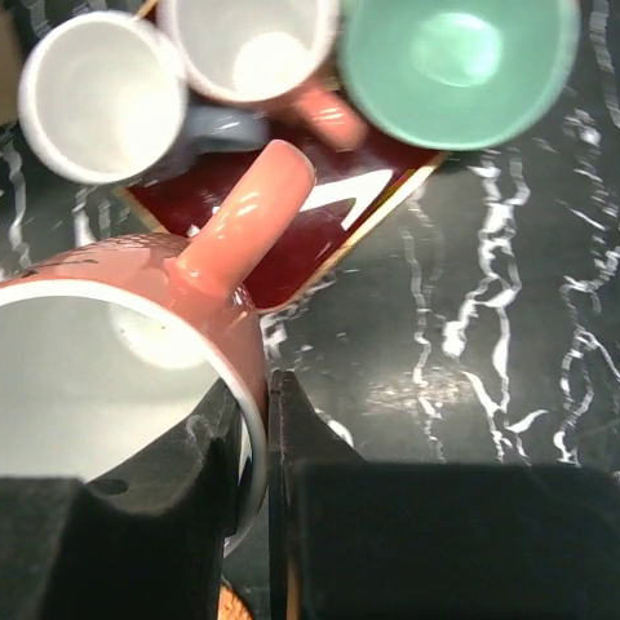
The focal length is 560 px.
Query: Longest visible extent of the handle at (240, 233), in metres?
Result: 0.039 metres.
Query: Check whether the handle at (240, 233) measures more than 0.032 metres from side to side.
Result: No.
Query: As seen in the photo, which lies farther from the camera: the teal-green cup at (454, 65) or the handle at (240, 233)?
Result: The teal-green cup.
